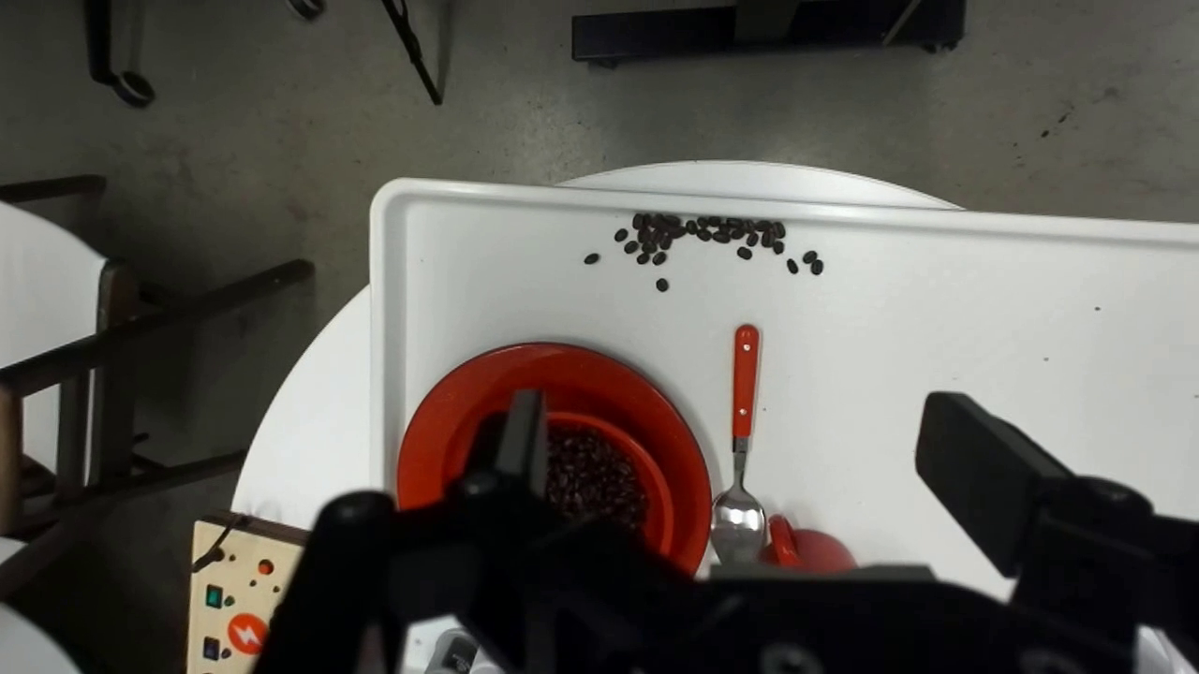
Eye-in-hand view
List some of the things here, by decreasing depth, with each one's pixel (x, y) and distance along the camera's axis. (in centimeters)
1. wooden chair: [72, 325]; 99.5 cm
2. beige electronics board: [243, 566]; 64.9 cm
3. red plate: [434, 450]; 56.3 cm
4. red bowl: [658, 528]; 52.3 cm
5. white tray: [1083, 335]; 47.9 cm

